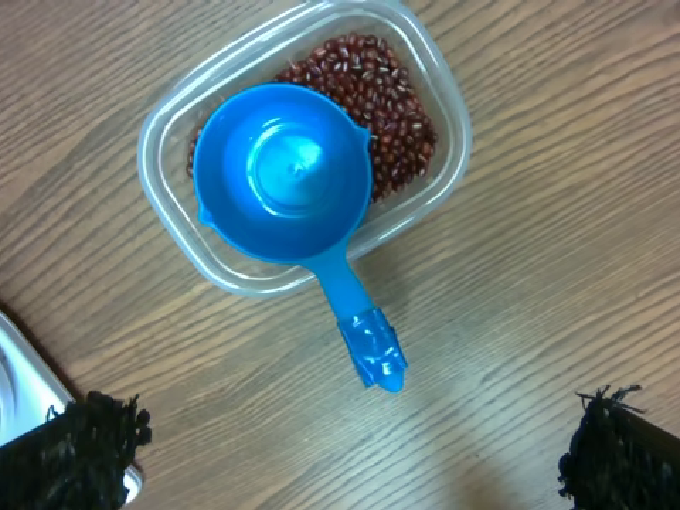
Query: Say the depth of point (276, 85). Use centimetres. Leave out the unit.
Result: 21.2
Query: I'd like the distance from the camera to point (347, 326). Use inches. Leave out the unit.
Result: 9.6
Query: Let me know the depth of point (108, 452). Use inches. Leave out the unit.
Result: 3.4
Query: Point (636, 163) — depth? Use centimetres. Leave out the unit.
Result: 30.3
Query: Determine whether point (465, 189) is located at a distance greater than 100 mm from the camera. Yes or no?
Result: Yes
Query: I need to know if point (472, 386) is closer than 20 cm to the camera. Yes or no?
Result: No
